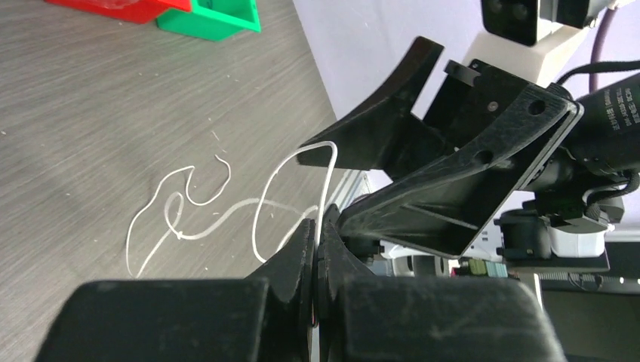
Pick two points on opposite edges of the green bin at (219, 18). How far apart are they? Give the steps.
Actual size: about 13.3 cm
Edge pixels: (156, 20), (259, 20)
Apparent size = 259 - 156 = 103 px
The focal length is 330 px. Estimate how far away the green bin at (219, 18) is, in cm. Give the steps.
Depth = focal length * actual size / apparent size = 330 * 13.3 / 103 = 42.6 cm
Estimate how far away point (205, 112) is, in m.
0.470
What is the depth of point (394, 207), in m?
0.167
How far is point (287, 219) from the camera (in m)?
0.609
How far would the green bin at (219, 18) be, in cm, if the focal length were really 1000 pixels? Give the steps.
Depth = focal length * actual size / apparent size = 1000 * 13.3 / 103 = 129.1 cm
